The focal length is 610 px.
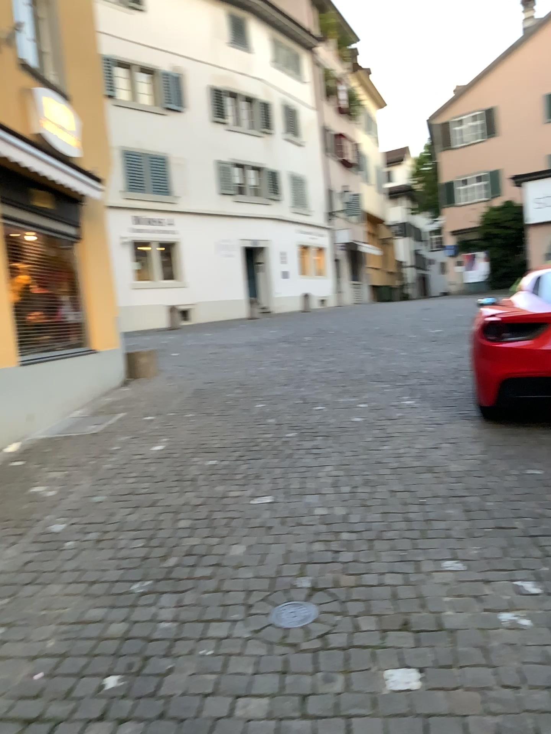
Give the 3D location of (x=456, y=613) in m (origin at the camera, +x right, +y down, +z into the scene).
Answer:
(0.69, 0.97, 2.33)

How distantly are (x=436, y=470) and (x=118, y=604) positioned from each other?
217cm

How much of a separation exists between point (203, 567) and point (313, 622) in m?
0.73

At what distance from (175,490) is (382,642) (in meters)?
2.11

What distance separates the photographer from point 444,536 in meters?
3.00

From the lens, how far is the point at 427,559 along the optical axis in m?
2.78

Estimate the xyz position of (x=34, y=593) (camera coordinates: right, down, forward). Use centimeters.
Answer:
(-110, 108, 282)

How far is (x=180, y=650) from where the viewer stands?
89.3 inches

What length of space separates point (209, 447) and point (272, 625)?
2.64 meters

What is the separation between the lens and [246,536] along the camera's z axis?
3223 mm

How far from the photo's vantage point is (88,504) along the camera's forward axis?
3.90 m

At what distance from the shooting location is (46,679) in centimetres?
216

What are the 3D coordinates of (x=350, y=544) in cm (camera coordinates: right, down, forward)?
(37, 91, 301)

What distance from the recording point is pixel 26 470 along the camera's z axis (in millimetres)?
4742

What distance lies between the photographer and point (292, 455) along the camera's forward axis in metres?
4.54

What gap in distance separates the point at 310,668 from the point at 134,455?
305 centimetres

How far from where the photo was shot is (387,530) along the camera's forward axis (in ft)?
10.3
